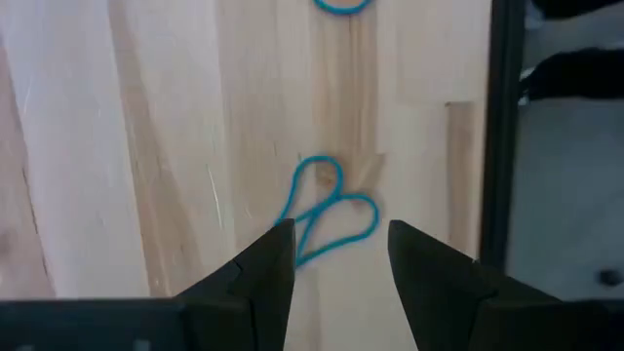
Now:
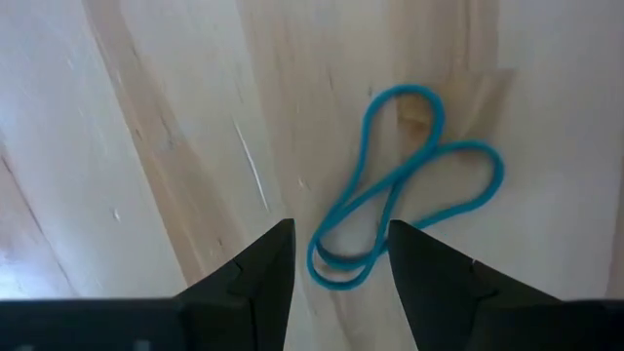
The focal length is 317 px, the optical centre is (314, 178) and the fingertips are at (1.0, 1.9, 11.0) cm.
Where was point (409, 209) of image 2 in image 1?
[320, 236]
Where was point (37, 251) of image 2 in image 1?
[30, 246]
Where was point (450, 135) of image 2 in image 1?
[347, 188]
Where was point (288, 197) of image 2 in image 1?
[237, 222]
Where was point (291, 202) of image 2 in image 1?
[239, 226]
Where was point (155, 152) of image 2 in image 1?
[146, 179]
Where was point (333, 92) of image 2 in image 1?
[276, 153]
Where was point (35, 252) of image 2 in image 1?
[26, 245]
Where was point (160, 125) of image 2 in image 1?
[154, 160]
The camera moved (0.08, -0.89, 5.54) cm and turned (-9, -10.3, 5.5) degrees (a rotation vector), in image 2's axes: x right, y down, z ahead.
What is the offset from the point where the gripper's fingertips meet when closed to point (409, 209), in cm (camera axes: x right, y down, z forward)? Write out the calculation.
In image 1: (320, 236)
Lens distortion: small
Corrected for the turn = (320, 236) rotated by (9, 10.3, -5.5) degrees = (381, 183)
Disparity in x = 381 - 409 = -28 px
Pixels from centre = 381 - 314 = 67 px
Depth = (focal length * move right - pixels from centre * move ahead) / disparity = (317 * 0.08 - 67 * 5.54) / (-28) = (25.36 - 371.18) / (-28) = -345.82 / (-28) = 12.4 cm
Right of the camera = (x - centre x) * depth / focal length = (409 - 314) * 12.4 / 317 = 3.7 cm
Down from the camera = (y - centre y) * depth / focal length = (209 - 178) * 12.4 / 317 = 1.2 cm
From the fingertips = (right, down, depth) - fingertips = (3.7, 1.2, 12.4) - (1.0, 1.9, 11.0) = (2.7, -0.7, 1.4) cm
Between the fingers? no
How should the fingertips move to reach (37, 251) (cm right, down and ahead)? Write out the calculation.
In image 1: (30, 246)
Lens distortion: small
Corrected for the turn = (30, 246) rotated by (9, 10.3, -5.5) degrees = (129, 210)
Disparity in x = 129 - 37 = 92 px
Pixels from centre = 129 - 314 = -185 px
Depth = (focal length * move right - pixels from centre * move ahead) / disparity = (317 * 0.08 - (-185) * 5.54) / 92 = (25.36 - (-1024.9)) / 92 = 1050.26 / 92 = 11.4 cm
Right of the camera: about -10.1 cm
Down from the camera: about 2.7 cm
From the fingertips = (right, down, depth) - fingertips = (-10.1, 2.7, 11.4) - (1.0, 1.9, 11.0) = (-11.1, 0.8, 0.4) cm
Between the fingers? no
